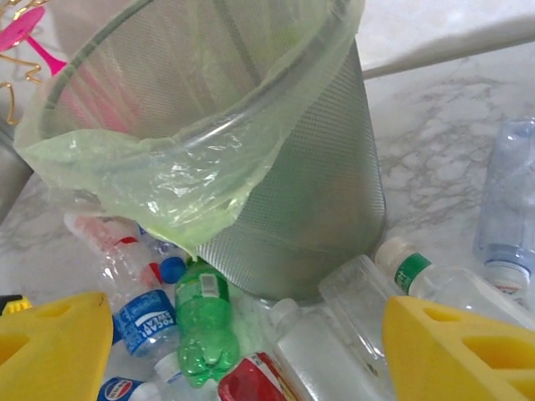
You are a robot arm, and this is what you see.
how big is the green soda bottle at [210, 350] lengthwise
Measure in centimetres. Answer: 12.8 cm
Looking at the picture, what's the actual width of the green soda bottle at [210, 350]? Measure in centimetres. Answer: 5.4 cm
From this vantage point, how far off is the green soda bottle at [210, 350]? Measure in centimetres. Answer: 37.5 cm
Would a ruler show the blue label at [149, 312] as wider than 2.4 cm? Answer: Yep
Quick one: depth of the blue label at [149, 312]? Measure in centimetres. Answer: 42.4 cm
